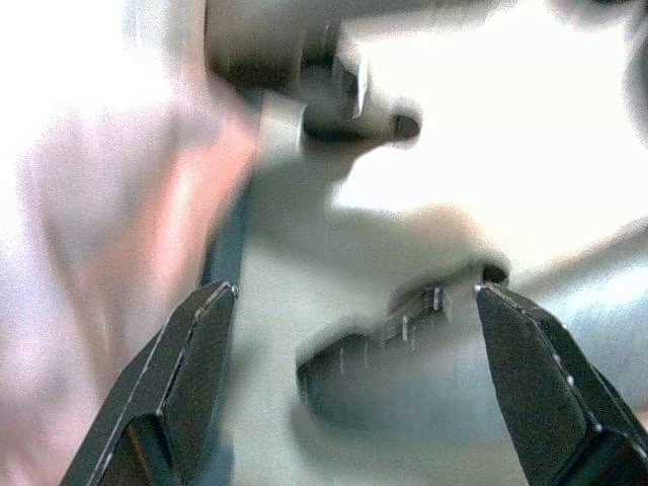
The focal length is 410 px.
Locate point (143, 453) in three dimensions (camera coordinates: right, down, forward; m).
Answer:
(-0.030, 0.035, 0.068)

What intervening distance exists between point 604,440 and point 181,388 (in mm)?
74

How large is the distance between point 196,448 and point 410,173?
0.679 metres

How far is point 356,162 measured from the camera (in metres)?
0.665

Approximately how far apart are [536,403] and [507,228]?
2.158 ft

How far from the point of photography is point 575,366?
7.7cm

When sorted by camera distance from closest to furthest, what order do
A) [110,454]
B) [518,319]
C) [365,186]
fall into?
[110,454] < [518,319] < [365,186]

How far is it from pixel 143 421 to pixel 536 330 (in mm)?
77

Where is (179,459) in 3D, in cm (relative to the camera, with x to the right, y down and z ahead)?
(-2.5, 3.8, 7.1)

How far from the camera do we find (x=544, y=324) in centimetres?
8.7

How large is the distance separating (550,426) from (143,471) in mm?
73

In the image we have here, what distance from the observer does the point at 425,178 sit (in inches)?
27.96

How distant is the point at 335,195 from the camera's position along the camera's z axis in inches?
26.11

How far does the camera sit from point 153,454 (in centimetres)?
6.9

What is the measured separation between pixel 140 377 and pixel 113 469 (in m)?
0.014

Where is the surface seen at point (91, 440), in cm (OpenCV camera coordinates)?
(-3.6, 3.1, 6.4)

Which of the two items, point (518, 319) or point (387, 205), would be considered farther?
point (387, 205)

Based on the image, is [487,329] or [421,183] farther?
[421,183]

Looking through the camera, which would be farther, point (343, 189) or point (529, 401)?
point (343, 189)

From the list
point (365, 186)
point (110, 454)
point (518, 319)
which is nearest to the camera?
point (110, 454)

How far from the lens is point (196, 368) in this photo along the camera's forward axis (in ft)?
0.276

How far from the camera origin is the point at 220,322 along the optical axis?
0.094 m

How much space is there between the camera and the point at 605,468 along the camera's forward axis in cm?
6.7
